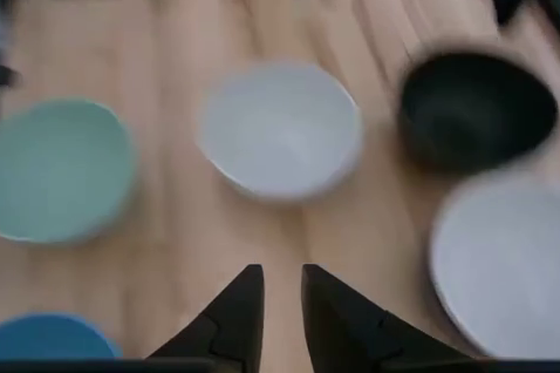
Does the part of the pale mint green bowl at (47, 175) fall inside the right half of the frame?
Answer: no
If you swept your gaze across the photo from one side edge to the other, which edge, left or right, should you start from to reach the dark bowl at (479, 109) as late as possible?
Answer: left
